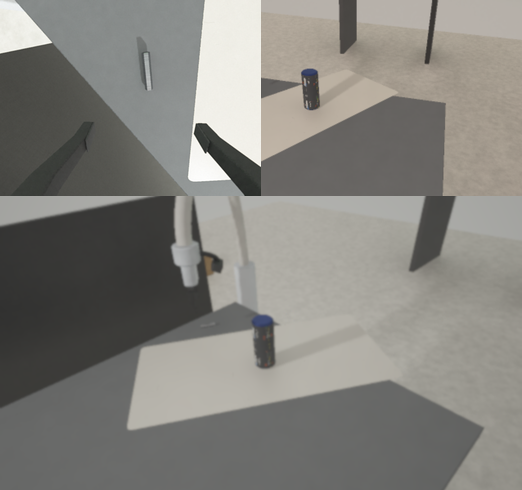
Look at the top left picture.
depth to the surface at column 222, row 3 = 14.8 centimeters
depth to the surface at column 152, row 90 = 18.9 centimeters
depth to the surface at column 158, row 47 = 16.7 centimeters
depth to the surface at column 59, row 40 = 16.5 centimeters
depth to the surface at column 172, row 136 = 21.8 centimeters
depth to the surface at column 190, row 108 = 19.9 centimeters
